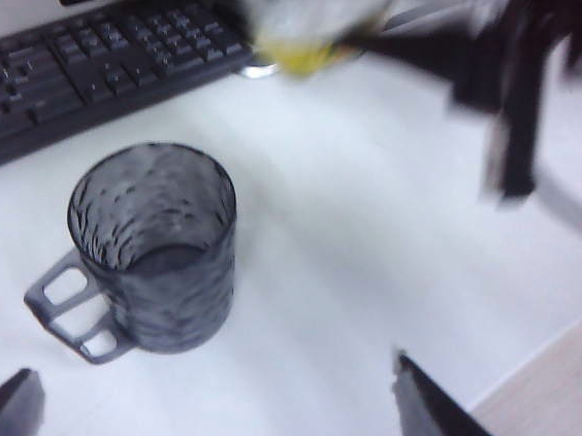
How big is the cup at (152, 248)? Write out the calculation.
Real span ≈ 13.3 cm
Opposite edges: (99, 363), (198, 151)
Span in pixels = √((198 - 99)² + (363 - 151)²) = 234 px
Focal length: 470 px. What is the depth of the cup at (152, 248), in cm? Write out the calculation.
Distance from the camera = focal length · real span / span in pixels = 470 · 13.3 / 234 = 26.7 cm
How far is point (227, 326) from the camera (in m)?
0.284
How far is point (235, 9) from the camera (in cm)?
44.9
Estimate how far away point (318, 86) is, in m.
0.430
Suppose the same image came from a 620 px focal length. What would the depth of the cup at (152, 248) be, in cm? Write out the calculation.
Distance from the camera = focal length · real span / span in pixels = 620 · 13.3 / 234 = 35.2 cm
